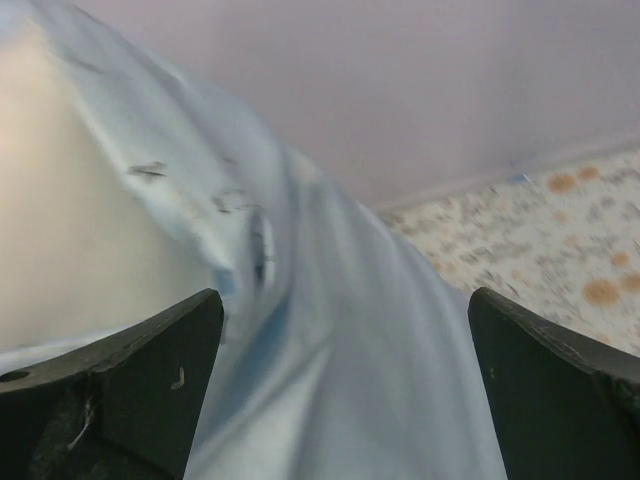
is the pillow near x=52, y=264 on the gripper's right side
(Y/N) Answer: N
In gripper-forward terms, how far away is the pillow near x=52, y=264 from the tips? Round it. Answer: 3 cm
